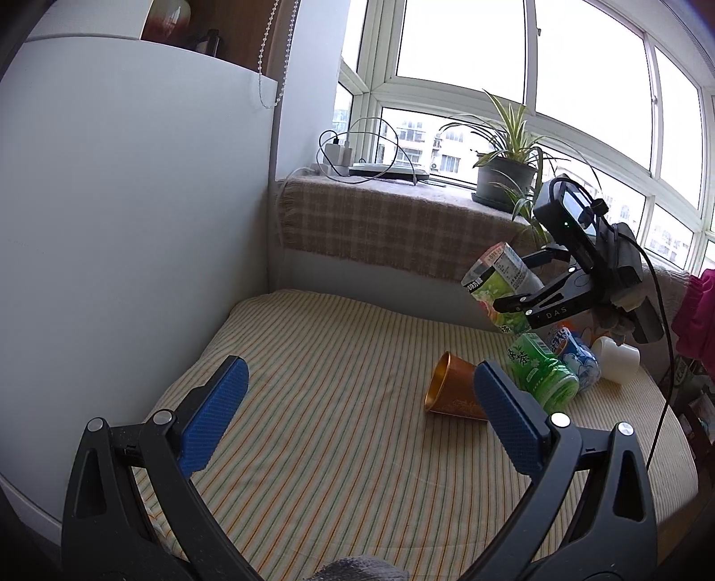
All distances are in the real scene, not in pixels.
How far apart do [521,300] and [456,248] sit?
6.95 inches

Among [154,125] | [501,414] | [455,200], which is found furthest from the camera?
[455,200]

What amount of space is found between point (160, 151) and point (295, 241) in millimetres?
306

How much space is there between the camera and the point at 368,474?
210 millimetres

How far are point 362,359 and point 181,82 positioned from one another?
1.394ft

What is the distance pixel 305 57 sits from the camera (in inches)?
16.96

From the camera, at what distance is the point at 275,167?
1.534 ft

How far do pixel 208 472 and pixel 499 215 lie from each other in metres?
0.533

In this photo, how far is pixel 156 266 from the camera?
260 mm

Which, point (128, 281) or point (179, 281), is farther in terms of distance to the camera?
point (179, 281)

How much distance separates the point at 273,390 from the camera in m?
0.283

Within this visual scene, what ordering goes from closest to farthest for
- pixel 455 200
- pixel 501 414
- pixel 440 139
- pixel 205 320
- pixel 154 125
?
pixel 501 414
pixel 154 125
pixel 205 320
pixel 455 200
pixel 440 139

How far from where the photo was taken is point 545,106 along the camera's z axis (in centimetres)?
82.6

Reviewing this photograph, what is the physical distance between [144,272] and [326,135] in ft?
1.944

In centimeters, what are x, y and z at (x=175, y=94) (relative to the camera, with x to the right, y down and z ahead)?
(-20.8, -22.1, 20.3)

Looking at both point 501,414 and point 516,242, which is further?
point 516,242

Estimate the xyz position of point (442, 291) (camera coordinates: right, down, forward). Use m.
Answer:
(0.151, 0.005, 0.476)

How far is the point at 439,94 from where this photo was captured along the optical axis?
0.938m

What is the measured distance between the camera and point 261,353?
336mm

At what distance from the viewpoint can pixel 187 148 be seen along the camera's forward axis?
0.257m

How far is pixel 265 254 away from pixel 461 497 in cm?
50.8

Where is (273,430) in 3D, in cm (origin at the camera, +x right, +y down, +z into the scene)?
(-8.3, 14.0, 23.8)

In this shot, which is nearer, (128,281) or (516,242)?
(128,281)
